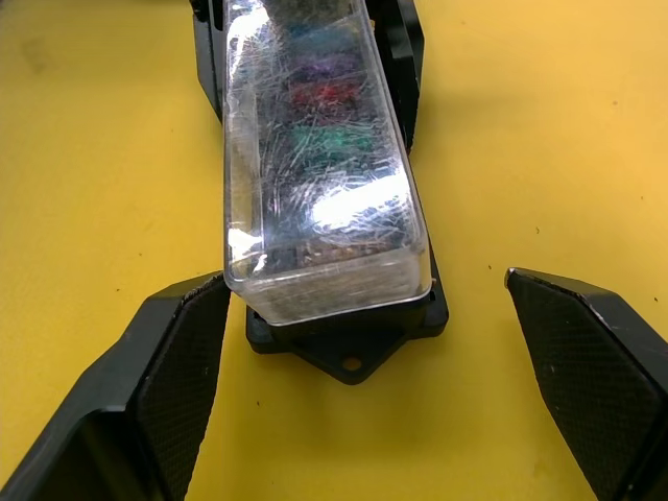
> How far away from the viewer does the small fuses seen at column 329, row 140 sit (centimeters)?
9.3cm.
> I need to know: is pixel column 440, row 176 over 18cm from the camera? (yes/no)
No.
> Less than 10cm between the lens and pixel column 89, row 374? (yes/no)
Yes.
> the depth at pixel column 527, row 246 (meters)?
0.118m.
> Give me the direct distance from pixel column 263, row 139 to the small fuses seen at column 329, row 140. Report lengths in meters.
0.015m.
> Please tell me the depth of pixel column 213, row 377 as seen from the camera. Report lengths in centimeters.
8.5cm.
